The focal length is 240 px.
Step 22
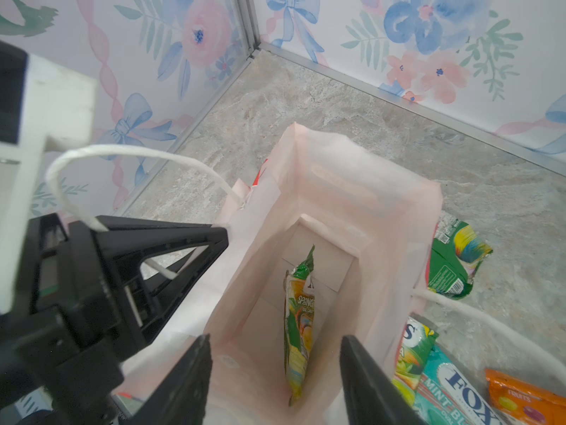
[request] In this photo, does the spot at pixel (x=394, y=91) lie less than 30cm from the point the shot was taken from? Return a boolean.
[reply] false
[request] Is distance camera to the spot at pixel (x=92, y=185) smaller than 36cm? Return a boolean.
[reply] false
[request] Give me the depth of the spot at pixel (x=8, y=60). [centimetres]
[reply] 7.7
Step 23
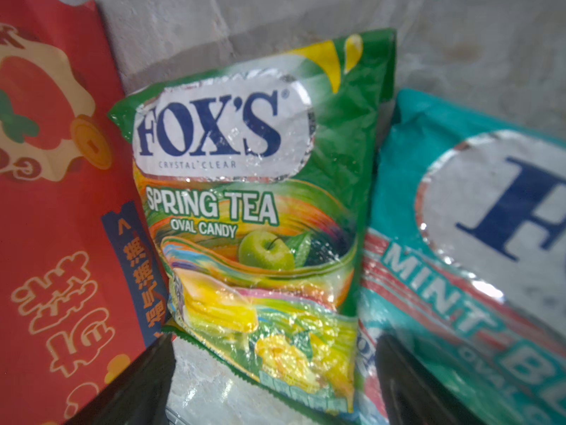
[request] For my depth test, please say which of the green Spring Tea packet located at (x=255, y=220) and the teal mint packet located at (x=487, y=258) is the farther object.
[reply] green Spring Tea packet
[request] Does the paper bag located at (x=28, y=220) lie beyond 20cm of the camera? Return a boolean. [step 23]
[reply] false
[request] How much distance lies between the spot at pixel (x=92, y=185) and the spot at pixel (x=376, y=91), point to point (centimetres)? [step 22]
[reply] 63.0
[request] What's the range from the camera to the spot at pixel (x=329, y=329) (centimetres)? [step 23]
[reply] 9.1
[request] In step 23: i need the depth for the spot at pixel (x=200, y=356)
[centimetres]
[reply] 21.8
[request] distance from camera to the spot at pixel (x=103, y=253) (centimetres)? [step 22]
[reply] 11.0
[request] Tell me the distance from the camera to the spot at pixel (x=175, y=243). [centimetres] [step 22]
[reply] 14.3
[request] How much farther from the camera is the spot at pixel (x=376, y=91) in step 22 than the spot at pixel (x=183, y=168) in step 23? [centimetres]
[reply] 43.3
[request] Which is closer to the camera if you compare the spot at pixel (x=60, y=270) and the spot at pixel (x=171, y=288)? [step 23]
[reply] spot at pixel (x=60, y=270)
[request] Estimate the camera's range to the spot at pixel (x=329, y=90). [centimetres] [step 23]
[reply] 7.0
